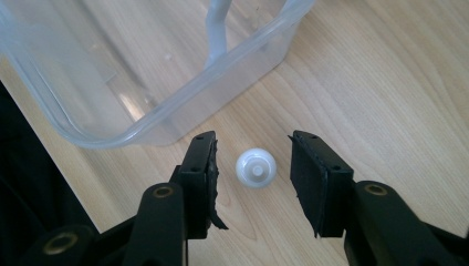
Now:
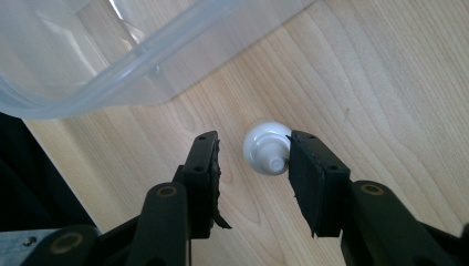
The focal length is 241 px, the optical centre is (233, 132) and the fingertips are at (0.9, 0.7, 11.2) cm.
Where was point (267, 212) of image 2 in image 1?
[261, 229]
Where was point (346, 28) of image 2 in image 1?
[305, 79]
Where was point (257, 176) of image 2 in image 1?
[250, 198]
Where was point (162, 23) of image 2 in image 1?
[172, 89]
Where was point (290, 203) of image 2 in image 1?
[280, 219]
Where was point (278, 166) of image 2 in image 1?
[269, 176]
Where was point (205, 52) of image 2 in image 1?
[203, 104]
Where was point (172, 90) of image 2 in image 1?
[178, 133]
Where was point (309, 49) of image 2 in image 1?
[280, 96]
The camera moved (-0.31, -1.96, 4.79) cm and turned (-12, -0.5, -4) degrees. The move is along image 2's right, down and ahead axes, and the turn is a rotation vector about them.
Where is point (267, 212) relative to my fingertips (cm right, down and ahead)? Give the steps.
In image 1: (261, 229)
Lens distortion: small
Corrected for the turn = (261, 229) rotated by (12, 0.5, 4) degrees = (257, 176)
Parallax in y = 176 - 212 = -36 px
Pixels from centre = 176 - 132 = 44 px
Depth = (focal length * move down - pixels from centre * move ahead) / parallax = (241 * (-1.96) - 44 * 4.79) / (-36) = (-472.36 - 210.76) / (-36) = -683.12 / (-36) = 19.0 cm
Right of the camera = (x - centre x) * depth / focal length = (267 - 233) * 19.0 / 241 = 2.7 cm
Down from the camera = (y - centre y) * depth / focal length = (212 - 132) * 19.0 / 241 = 6.3 cm
From the fingertips = (right, down, depth) - fingertips = (2.7, 6.3, 19.0) - (0.9, 0.7, 11.2) = (1.8, 5.6, 7.8) cm
Between the fingers? no
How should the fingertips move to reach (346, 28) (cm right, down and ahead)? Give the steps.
In image 1: (305, 79)
Lens distortion: small
Corrected for the turn = (305, 79) rotated by (12, 0.5, 4) degrees = (318, 28)
Parallax in x = 318 - 346 = -28 px
Pixels from centre = 318 - 233 = 85 px
Depth = (focal length * move right - pixels from centre * move ahead) / parallax = (241 * (-0.31) - 85 * 4.79) / (-28) = (-74.71 - 407.15) / (-28) = -481.86 / (-28) = 17.2 cm
Right of the camera = (x - centre x) * depth / focal length = (346 - 233) * 17.2 / 241 = 8.1 cm
Down from the camera = (y - centre y) * depth / focal length = (28 - 132) * 17.2 / 241 = -7.4 cm
From the fingertips = (right, down, depth) - fingertips = (8.1, -7.4, 17.2) - (0.9, 0.7, 11.2) = (7.2, -8.1, 6.0) cm
Between the fingers? no
